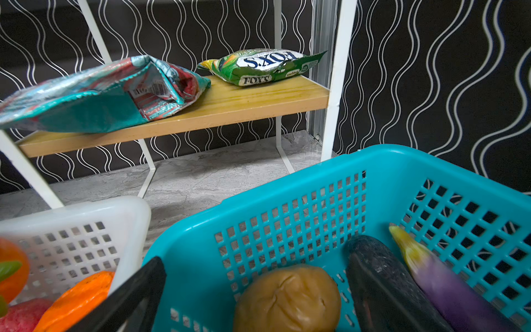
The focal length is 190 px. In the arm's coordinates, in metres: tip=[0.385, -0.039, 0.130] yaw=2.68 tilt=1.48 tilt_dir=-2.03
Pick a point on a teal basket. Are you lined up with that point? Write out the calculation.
Teal basket: at (288, 223)
Spot straight below the gripper: (263, 324)
Gap right in the image ~ 0.028 m
Gap up in the image ~ 0.070 m
Image right, in the arm's axes = (cos(yaw), sin(yaw)) = (cos(2.68), sin(2.68)) = (-0.895, 0.445)
Image up, in the arm's axes = (-sin(yaw), cos(yaw)) = (-0.445, -0.895)
Move = gap right * image right + gap up * image up = 0.028 * (-0.895, 0.445) + 0.070 * (-0.445, -0.895) = (-0.056, -0.050) m
New position = tip + move = (0.385, -0.039) + (-0.056, -0.050) = (0.329, -0.089) m
Length of the move = sqrt((-0.056)**2 + (-0.050)**2) = 0.075 m
Lined up (within 0.02 m)? 0.075 >= 0.02, so no
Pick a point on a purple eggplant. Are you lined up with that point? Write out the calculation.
Purple eggplant: at (471, 315)
Spot straight below the gripper: (263, 324)
Gap right in the image ~ 0.150 m
Gap up in the image ~ 0.003 m
Image right, in the arm's axes = (cos(yaw), sin(yaw)) = (cos(2.68), sin(2.68)) = (-0.895, 0.445)
Image up, in the arm's axes = (-sin(yaw), cos(yaw)) = (-0.445, -0.895)
Move = gap right * image right + gap up * image up = 0.150 * (-0.895, 0.445) + 0.003 * (-0.445, -0.895) = (-0.136, 0.064) m
New position = tip + move = (0.385, -0.039) + (-0.136, 0.064) = (0.249, 0.025) m
Length of the move = sqrt((-0.136)**2 + 0.064**2) = 0.150 m
Lined up (within 0.02 m)? 0.150 >= 0.02, so no
